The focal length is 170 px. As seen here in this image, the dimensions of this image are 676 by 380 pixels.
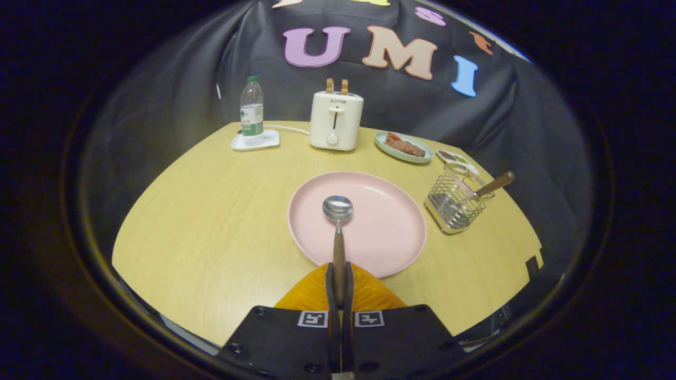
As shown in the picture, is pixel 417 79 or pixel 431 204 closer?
pixel 431 204

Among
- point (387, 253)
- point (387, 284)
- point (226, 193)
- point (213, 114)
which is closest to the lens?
point (387, 284)

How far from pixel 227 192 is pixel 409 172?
408 mm

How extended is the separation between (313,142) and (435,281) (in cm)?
41.7

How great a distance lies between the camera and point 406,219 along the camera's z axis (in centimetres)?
26.0

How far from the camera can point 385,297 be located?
8.4 cm

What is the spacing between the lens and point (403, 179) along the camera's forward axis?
1.239 feet

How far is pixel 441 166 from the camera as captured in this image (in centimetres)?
49.5

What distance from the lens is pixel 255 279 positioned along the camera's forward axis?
16.0 centimetres

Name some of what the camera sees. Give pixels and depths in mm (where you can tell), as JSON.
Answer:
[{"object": "holder", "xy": [456, 206], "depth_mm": 244}, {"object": "plate", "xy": [388, 233], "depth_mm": 240}, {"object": "spoon", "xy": [338, 233]}, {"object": "table", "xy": [210, 221], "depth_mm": 208}]

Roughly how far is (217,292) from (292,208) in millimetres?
168

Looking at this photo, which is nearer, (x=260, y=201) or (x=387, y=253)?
(x=387, y=253)

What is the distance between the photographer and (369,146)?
1.642 feet

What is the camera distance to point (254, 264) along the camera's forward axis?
176 mm

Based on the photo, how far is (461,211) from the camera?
0.777 ft

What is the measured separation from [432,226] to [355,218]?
0.462 ft

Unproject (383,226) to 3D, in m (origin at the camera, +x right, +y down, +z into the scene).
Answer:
(0.062, 0.050, 0.248)

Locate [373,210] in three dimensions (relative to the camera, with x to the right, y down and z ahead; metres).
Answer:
(0.050, 0.025, 0.272)
